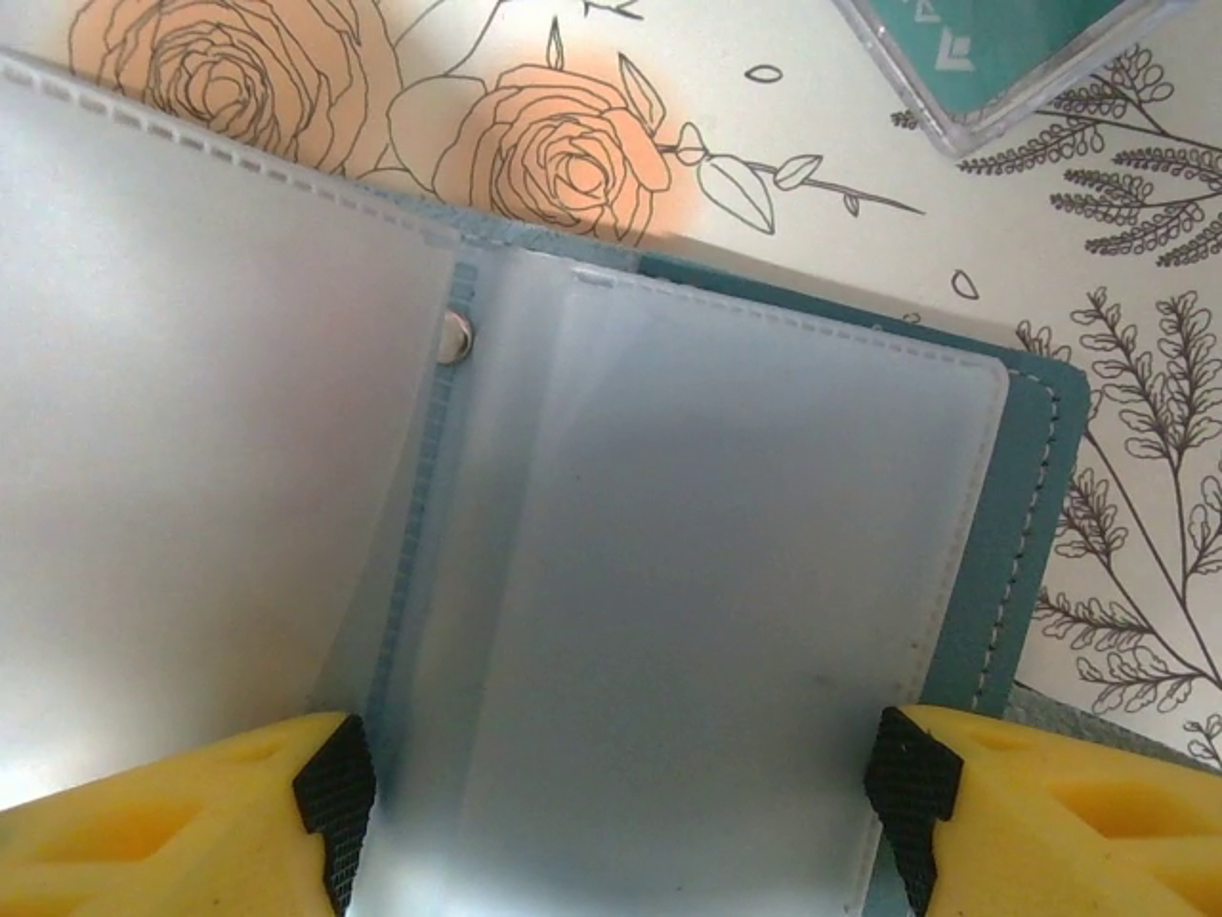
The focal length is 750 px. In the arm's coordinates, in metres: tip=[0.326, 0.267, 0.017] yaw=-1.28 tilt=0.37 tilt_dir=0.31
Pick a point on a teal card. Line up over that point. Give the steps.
Teal card: at (969, 48)
Going straight down, the gripper lands at: (626, 742)
Gap right in the picture ≈ 0.039 m
Gap up in the picture ≈ 0.081 m
Picture right, in the arm's axes = (cos(yaw), sin(yaw)) = (cos(-1.28), sin(-1.28)) = (0.287, -0.958)
Picture up, in the arm's axes = (-sin(yaw), cos(yaw)) = (0.958, 0.287)
Move = gap right × picture right + gap up × picture up = 0.039 × (0.287, -0.958) + 0.081 × (0.958, 0.287) = (0.089, -0.014) m
Target = tip + move = (0.326, 0.267) + (0.089, -0.014) = (0.415, 0.253) m
Length of the move = √(0.089² + (-0.014)²) = 0.090 m
Already lined up (within 0.02 m)? 0.090 ≥ 0.02, so no
